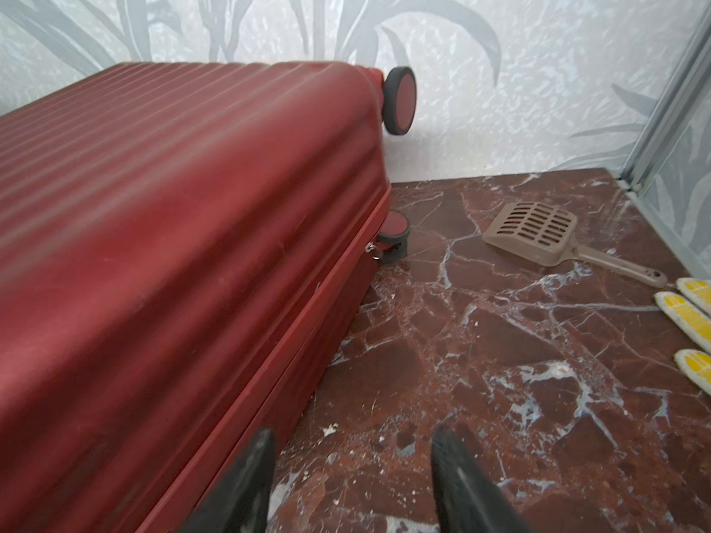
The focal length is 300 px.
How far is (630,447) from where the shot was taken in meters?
0.258

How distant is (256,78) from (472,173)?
0.404m

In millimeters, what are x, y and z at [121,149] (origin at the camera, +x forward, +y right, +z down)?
(190, -150, -70)

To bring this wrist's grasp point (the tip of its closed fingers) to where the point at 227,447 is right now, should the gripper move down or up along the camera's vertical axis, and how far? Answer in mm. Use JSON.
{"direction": "down", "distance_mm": 49}

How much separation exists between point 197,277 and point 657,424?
0.382 metres

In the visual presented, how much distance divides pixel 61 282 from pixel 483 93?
526 millimetres

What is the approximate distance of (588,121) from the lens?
472 millimetres

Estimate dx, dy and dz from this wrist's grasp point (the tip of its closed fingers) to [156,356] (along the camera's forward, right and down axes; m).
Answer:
(0.034, -0.086, -0.015)

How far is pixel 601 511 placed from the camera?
0.768 feet

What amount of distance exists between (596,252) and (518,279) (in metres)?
0.102

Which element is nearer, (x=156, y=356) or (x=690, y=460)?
(x=156, y=356)

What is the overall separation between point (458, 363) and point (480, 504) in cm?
27.6

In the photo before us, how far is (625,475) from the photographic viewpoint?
0.808 ft

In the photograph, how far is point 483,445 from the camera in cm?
27.2

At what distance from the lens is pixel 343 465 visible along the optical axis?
0.275m

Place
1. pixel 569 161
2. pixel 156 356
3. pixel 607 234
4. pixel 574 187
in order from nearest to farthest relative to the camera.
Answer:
1. pixel 156 356
2. pixel 607 234
3. pixel 574 187
4. pixel 569 161

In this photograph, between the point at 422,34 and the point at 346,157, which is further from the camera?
the point at 422,34

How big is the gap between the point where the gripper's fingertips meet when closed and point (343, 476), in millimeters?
216

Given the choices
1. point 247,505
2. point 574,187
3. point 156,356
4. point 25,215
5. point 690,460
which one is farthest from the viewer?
point 574,187

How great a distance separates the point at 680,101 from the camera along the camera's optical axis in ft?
1.375

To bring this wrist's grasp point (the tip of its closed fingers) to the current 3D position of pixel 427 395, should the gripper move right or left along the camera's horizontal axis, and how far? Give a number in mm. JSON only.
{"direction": "right", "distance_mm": 74}

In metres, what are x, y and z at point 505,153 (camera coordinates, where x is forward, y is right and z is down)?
(0.517, 0.255, -0.181)

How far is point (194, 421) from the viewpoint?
0.153 m

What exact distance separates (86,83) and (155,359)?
39.7 centimetres

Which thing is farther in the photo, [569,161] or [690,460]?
[569,161]

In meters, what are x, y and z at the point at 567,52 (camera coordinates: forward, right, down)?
(0.417, 0.290, -0.274)

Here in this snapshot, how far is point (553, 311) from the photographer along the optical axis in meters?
0.346
